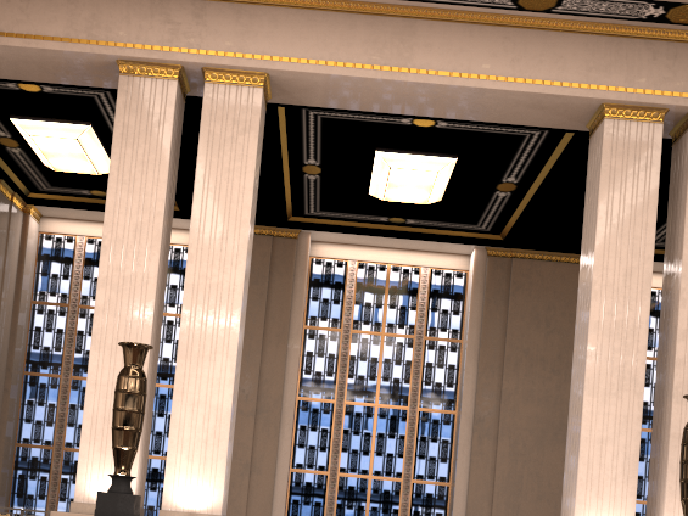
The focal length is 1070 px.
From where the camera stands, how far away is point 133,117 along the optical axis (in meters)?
13.1

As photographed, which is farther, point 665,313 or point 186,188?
point 186,188

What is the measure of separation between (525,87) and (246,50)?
3296 millimetres

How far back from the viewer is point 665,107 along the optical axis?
43.6 ft

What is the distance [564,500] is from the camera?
1273 cm

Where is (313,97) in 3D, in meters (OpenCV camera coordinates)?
(-0.39, -1.94, 13.89)

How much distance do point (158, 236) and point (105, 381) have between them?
5.97 ft

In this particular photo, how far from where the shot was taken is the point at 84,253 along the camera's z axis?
66.5 ft

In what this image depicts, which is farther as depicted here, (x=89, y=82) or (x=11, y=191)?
(x=11, y=191)

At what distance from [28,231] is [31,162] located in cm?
221

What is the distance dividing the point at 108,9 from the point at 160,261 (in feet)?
9.90

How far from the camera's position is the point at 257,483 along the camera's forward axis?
18.7 meters

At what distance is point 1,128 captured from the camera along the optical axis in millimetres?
16404

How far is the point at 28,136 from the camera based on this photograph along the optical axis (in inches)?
636

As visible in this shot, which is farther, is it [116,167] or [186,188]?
[186,188]

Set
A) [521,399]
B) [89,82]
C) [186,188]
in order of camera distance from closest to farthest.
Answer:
[89,82] → [186,188] → [521,399]

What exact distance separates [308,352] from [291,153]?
4800 mm

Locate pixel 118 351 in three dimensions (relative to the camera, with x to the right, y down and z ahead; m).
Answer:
(-2.63, 1.08, 12.47)

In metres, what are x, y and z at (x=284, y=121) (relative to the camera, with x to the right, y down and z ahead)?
(-0.82, -1.82, 15.13)

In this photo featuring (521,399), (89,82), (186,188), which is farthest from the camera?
(521,399)

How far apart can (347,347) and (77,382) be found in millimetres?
5061

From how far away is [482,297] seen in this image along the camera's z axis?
19.7 metres

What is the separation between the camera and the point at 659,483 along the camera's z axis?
1253 cm
